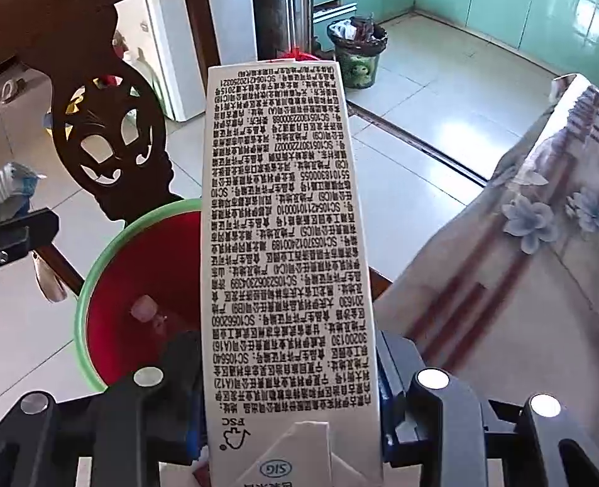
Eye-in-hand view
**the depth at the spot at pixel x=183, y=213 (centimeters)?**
I'd say 41.3 centimeters.

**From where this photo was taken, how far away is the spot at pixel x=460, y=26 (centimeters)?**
About 220.3 centimeters from the camera.

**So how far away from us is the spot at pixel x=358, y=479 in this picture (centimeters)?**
The spot at pixel x=358, y=479 sits about 7.2 centimeters away.

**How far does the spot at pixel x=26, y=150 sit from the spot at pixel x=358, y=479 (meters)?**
approx 2.082 meters

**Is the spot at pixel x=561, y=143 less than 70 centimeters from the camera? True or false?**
true

